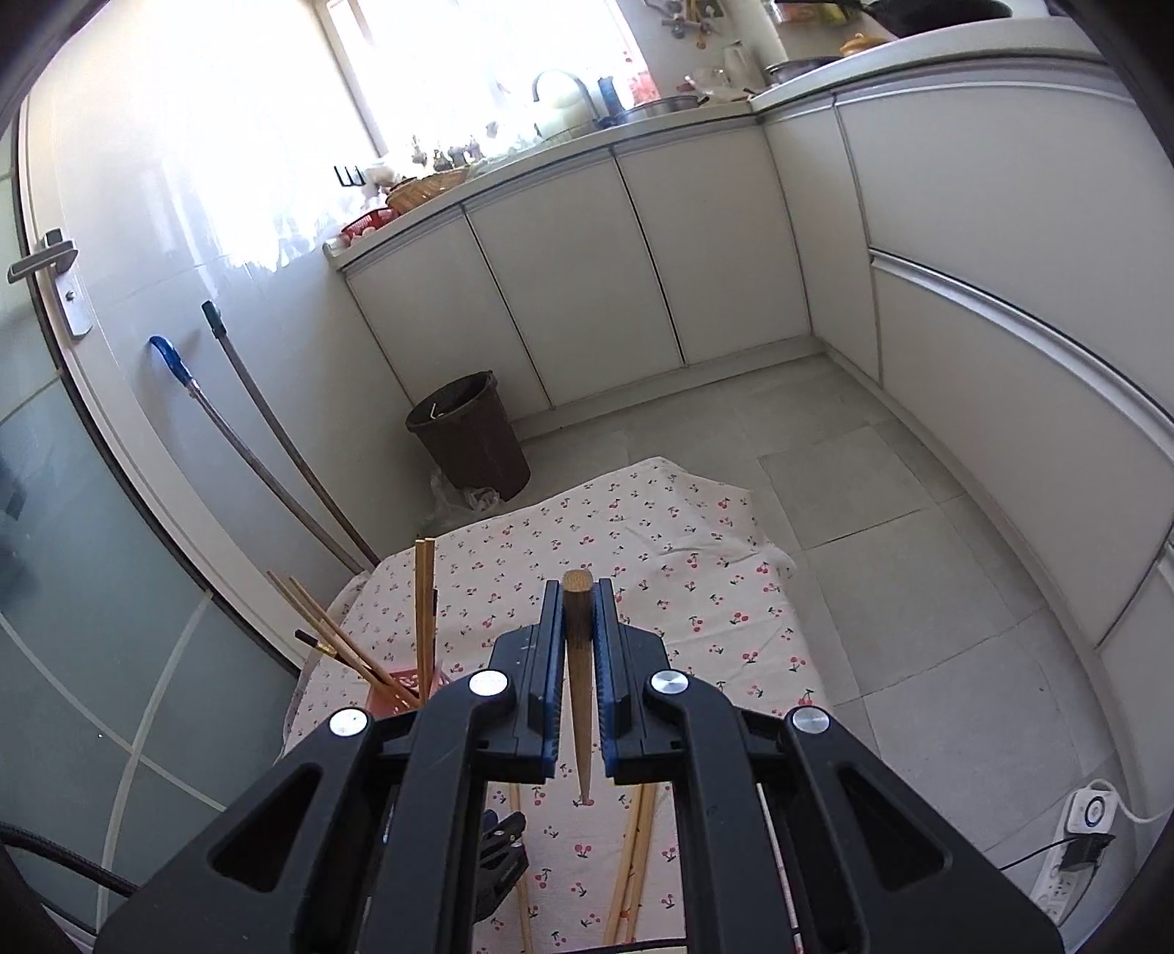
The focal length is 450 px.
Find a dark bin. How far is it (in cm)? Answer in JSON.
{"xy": [462, 425], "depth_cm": 103.4}
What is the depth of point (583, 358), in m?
1.22
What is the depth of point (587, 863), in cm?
25.3
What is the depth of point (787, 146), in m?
0.75
